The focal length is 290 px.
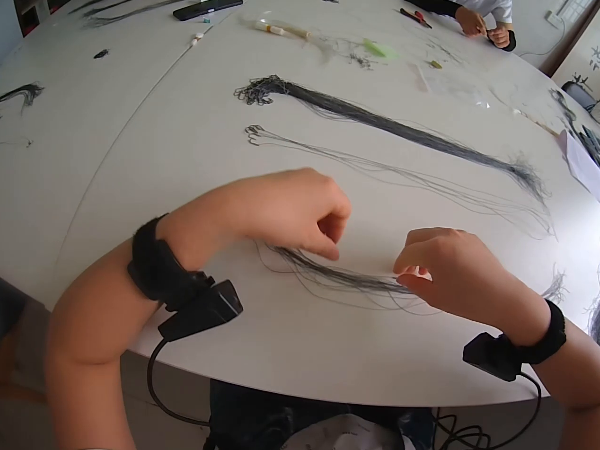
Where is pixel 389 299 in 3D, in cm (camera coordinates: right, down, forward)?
(9.0, 7.6, 27.8)

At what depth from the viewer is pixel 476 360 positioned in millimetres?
218

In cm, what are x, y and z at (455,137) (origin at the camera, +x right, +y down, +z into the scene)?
(24.6, -14.7, 40.3)

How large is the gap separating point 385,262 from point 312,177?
5.18 inches

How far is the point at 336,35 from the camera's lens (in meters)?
0.507

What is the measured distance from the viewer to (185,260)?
184mm

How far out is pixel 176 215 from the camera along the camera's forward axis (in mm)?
187

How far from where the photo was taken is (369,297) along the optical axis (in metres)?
0.276

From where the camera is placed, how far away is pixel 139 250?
184 mm

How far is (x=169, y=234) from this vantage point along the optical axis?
0.180 m

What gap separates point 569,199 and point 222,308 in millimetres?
657

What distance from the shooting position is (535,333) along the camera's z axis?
0.169 m

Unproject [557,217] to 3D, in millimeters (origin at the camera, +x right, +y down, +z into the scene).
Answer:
(467, -26, 373)

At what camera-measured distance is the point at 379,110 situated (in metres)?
0.405
